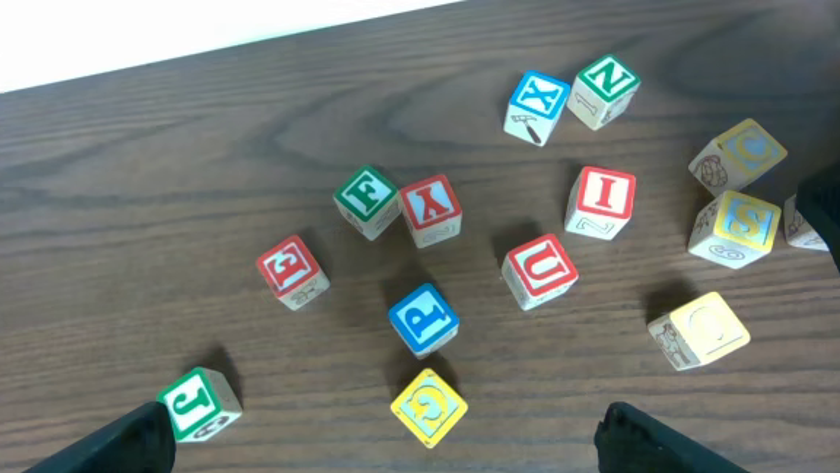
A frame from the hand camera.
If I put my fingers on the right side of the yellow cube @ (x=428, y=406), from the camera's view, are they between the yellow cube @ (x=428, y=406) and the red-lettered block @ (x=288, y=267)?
no
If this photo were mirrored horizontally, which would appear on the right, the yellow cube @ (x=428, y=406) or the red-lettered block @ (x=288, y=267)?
the red-lettered block
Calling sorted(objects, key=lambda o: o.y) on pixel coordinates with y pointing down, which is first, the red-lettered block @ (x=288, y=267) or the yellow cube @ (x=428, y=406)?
the red-lettered block
